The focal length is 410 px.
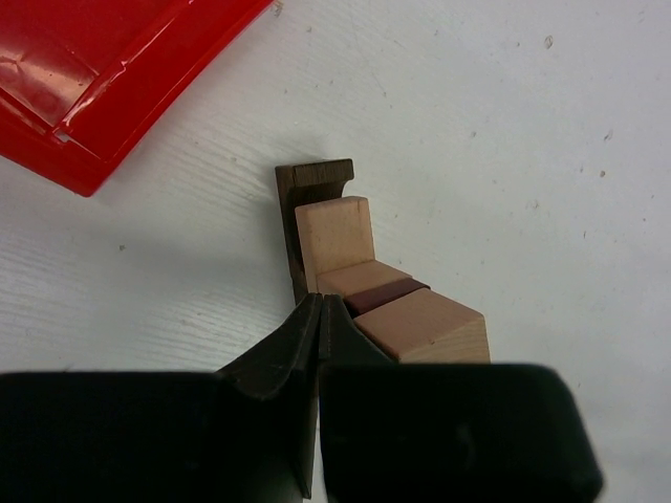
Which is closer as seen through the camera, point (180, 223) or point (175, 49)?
point (175, 49)

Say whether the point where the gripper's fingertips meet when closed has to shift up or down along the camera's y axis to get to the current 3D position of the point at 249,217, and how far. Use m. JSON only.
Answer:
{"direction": "up", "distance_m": 0.043}

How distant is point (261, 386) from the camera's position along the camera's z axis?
0.069m

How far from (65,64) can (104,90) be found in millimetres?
34

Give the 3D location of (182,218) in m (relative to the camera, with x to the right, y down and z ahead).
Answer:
(-0.075, -0.017, 0.192)

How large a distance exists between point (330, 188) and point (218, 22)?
0.263 feet

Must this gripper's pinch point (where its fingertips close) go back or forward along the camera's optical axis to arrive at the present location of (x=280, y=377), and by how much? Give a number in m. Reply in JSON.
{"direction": "back", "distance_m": 0.073}

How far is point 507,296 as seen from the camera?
29.9 cm

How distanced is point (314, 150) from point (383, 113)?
46 mm

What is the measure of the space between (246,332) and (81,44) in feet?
0.483

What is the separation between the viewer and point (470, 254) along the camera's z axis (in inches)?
10.74

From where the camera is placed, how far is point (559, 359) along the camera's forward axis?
1.115 ft

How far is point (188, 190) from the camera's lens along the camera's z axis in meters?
0.191

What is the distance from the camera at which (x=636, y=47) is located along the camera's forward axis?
302 mm

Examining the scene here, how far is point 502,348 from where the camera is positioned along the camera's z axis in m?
0.308

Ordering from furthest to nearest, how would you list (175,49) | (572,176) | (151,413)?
(572,176) > (175,49) > (151,413)

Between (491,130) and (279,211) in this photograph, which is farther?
(491,130)

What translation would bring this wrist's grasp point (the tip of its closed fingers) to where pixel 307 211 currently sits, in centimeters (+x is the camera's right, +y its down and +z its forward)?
(-0.7, -4.3, 2.7)

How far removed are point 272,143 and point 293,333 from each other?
0.419ft

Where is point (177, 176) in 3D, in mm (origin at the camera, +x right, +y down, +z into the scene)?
(-76, -36, 188)

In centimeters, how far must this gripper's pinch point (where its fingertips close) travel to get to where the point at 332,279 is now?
2.7

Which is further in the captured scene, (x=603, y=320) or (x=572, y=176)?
(x=603, y=320)

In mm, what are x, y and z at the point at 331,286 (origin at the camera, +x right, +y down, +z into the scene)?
(-4, 13, 166)

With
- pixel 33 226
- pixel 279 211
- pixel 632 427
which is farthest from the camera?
pixel 632 427

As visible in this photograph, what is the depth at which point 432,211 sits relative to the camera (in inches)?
9.91

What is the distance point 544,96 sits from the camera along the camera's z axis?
27.3cm

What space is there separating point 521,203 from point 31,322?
0.943 feet
